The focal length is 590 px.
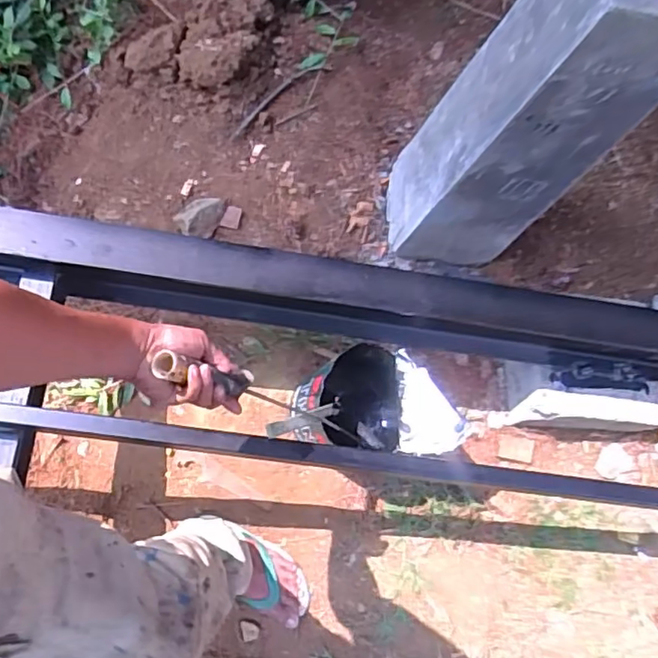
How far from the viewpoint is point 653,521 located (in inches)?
48.73

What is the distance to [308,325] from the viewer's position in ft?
3.581

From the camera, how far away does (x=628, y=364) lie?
4.004ft

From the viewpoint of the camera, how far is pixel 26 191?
4.020 ft

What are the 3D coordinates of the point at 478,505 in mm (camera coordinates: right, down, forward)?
(278, 339, 1179)

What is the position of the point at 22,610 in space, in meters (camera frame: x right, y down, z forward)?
(-0.256, 0.236, 0.459)

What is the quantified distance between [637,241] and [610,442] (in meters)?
0.447

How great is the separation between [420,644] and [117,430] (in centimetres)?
68.0

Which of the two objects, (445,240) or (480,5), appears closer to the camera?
(445,240)

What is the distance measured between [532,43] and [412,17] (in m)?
0.781

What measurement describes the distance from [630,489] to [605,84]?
23.19 inches

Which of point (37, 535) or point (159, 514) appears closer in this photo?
point (37, 535)

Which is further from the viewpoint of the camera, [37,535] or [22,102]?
[22,102]

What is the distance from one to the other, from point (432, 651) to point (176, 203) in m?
0.994

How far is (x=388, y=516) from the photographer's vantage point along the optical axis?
115.8 centimetres

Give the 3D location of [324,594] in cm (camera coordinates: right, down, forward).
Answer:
(-1.3, 49.1, 109.2)

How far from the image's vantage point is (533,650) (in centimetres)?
112.3

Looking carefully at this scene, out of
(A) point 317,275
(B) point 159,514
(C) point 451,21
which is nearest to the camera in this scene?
(A) point 317,275

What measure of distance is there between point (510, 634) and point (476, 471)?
0.411 m

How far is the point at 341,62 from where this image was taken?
1.396 m

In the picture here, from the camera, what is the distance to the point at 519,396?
1.244 m

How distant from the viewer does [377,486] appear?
1174mm

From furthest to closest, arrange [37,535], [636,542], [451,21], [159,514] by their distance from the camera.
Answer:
1. [451,21]
2. [636,542]
3. [159,514]
4. [37,535]
